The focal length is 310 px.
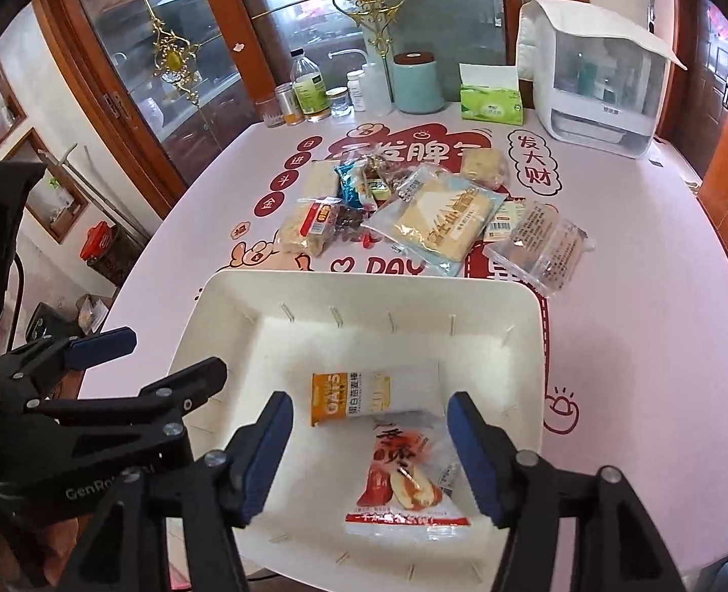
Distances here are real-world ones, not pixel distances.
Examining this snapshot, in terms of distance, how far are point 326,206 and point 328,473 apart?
317 mm

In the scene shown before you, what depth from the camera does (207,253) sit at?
0.462 m

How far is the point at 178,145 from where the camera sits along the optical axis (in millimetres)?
1163

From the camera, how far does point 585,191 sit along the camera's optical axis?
373 mm

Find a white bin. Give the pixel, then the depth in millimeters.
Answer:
(227, 292), 313 millimeters

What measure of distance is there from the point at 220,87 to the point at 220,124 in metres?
0.249

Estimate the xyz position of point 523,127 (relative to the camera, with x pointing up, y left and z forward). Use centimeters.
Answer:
(34.5, -31.8, 49.7)

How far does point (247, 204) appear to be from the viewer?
51.3cm

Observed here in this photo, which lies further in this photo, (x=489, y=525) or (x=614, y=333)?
(x=614, y=333)

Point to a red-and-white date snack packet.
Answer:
(407, 484)

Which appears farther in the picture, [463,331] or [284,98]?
[284,98]

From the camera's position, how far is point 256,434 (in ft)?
0.278

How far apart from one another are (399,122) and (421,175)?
0.932 feet

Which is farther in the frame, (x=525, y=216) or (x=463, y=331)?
(x=525, y=216)

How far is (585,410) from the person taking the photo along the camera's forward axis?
224 millimetres

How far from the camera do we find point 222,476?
0.065 m

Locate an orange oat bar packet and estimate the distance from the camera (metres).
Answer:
(351, 391), 0.270 metres

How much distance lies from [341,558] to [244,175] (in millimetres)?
657

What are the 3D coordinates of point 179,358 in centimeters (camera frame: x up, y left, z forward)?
(-5.7, 17.7, 25.3)

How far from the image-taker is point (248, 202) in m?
0.516
